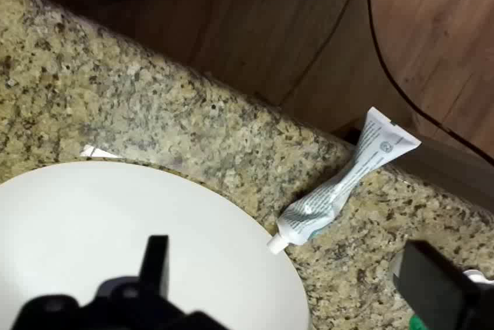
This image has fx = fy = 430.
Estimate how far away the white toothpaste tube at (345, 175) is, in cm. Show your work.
True span ≈ 16.9 cm
Endpoints: (270, 251), (396, 125)
Span in pixels = √((396 − 270)² + (251 − 125)²) = 178 px
Depth = focal length × true span ÷ span in pixels = 430 × 16.9 ÷ 178 = 40.8 cm
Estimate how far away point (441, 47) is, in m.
1.134
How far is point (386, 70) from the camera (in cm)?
115.7
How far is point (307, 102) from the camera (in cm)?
119.9
